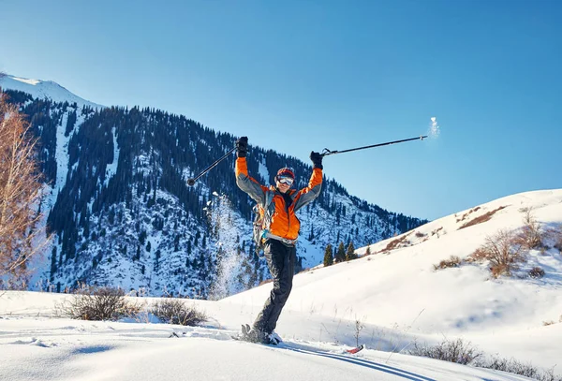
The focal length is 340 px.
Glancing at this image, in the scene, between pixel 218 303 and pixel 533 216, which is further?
pixel 533 216

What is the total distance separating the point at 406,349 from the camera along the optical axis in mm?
8234

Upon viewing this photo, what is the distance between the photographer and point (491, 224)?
68.5 ft

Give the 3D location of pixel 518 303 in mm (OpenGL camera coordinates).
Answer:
(9964, -4756, -14250)

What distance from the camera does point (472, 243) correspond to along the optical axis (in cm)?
1908

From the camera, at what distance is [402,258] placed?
21.3 meters

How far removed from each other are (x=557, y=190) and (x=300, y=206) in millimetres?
33823

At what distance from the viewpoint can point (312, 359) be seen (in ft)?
10.3

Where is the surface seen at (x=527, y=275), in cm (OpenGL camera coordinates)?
(1145, -395, -1575)

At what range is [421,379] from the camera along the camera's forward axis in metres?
3.29

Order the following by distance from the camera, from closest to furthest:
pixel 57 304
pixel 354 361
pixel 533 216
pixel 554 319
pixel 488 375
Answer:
pixel 354 361, pixel 488 375, pixel 57 304, pixel 554 319, pixel 533 216

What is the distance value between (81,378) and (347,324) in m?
8.63

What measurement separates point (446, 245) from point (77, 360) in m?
21.4

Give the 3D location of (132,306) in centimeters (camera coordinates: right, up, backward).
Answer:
(-336, -263, -768)

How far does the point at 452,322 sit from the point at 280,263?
1205 cm

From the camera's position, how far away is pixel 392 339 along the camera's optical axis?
899 centimetres

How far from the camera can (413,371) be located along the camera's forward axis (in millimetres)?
3762

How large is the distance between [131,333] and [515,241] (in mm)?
19281

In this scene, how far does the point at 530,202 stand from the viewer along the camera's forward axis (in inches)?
1117

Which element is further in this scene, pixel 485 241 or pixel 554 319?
pixel 485 241

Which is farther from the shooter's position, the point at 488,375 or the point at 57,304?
the point at 57,304

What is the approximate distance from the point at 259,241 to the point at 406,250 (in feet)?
69.2

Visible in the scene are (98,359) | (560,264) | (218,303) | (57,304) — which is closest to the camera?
(98,359)
